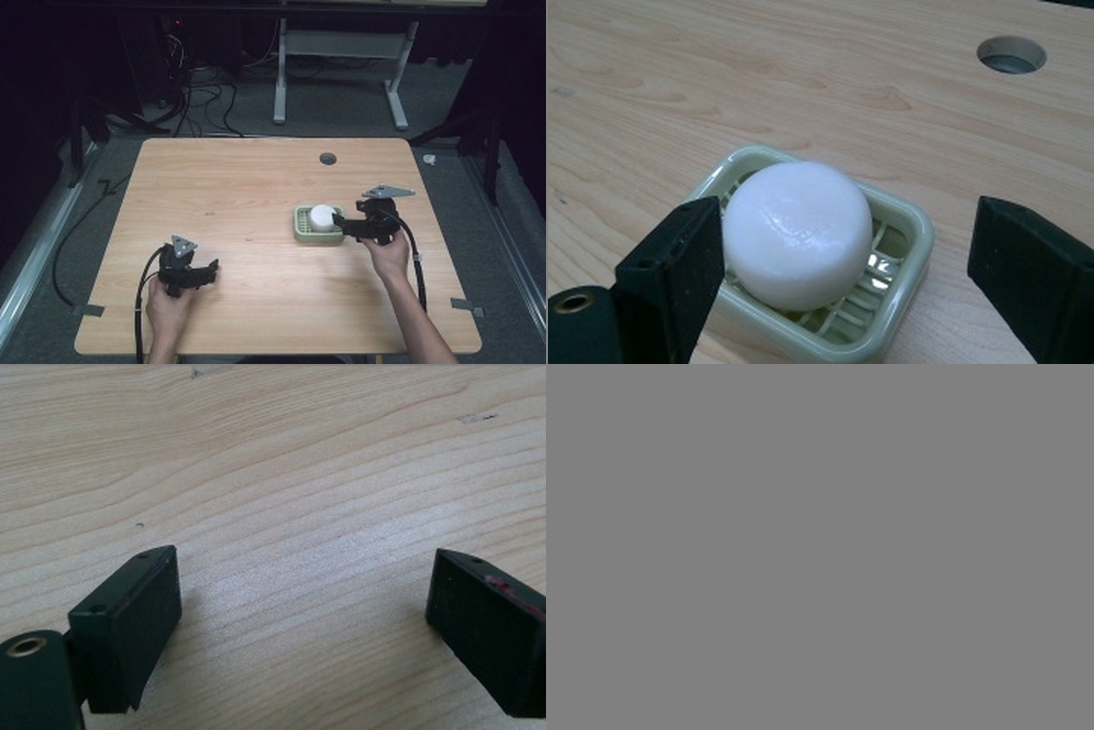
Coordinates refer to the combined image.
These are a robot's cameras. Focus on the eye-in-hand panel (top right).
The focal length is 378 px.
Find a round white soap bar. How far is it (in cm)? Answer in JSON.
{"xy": [796, 234], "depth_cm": 15.3}
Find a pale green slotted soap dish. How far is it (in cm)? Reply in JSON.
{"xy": [900, 295], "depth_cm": 15.6}
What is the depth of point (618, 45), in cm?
35.7
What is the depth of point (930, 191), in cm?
22.4
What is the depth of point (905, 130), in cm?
25.4
